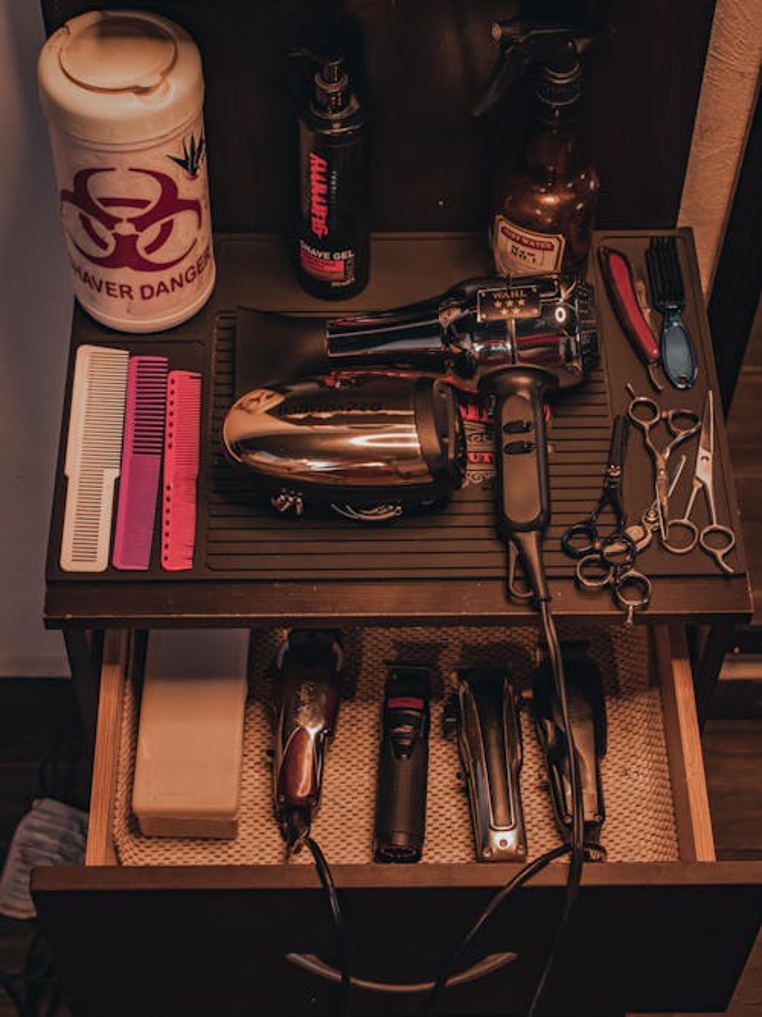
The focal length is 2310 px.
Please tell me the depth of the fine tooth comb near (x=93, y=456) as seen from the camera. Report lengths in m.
1.64

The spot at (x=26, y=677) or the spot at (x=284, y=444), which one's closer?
spot at (x=284, y=444)

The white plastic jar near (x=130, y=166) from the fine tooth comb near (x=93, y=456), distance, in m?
0.22

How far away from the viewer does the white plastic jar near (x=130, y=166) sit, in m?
1.54

